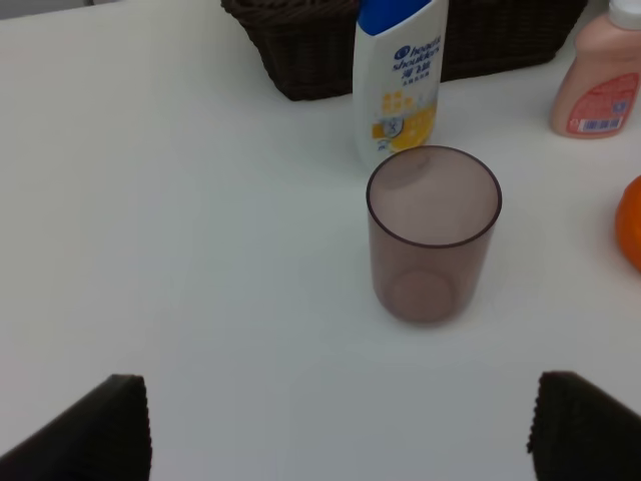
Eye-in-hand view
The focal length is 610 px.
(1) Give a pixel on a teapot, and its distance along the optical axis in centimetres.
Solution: not in view
